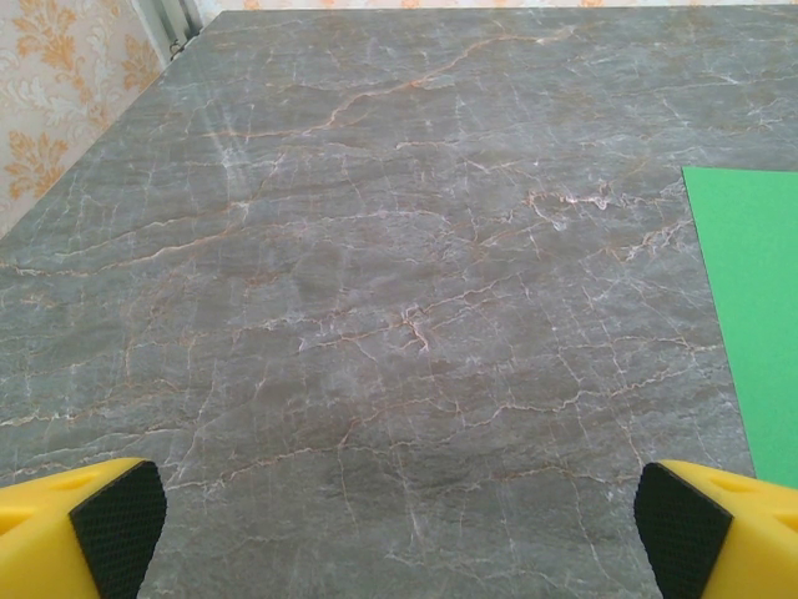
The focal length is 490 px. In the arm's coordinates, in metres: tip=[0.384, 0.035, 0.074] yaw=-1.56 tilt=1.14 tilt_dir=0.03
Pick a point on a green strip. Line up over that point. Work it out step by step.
Green strip: at (754, 313)
Spot straight below the gripper: (413, 559)
Gap right in the picture ≈ 0.132 m
Gap up in the picture ≈ 0.081 m
Picture right, in the arm's axes = (cos(yaw), sin(yaw)) = (cos(-1.56), sin(-1.56)) = (0.011, -1.000)
Picture up, in the arm's axes = (-sin(yaw), cos(yaw)) = (1.000, 0.011)
Move = gap right × picture right + gap up × picture up = 0.132 × (0.011, -1.000) + 0.081 × (1.000, 0.011) = (0.082, -0.131) m
Target = tip + move = (0.384, 0.035) + (0.082, -0.131) = (0.466, -0.096) m
Distance to move = √(0.082² + (-0.131)²) = 0.155 m
Lined up to begin with (within 0.02 m)? 0.155 ≥ 0.02, so no
